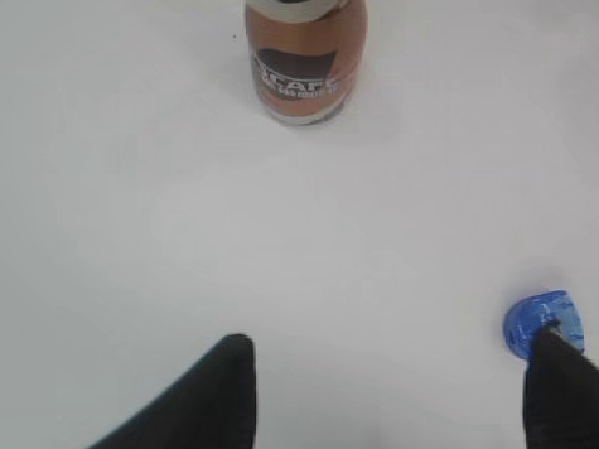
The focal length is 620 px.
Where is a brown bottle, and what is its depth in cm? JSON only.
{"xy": [305, 6], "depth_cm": 24.7}
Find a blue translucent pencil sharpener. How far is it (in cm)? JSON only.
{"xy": [551, 310], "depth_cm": 33.8}
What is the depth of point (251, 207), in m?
0.342
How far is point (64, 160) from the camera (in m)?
0.334
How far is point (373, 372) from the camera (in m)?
0.334
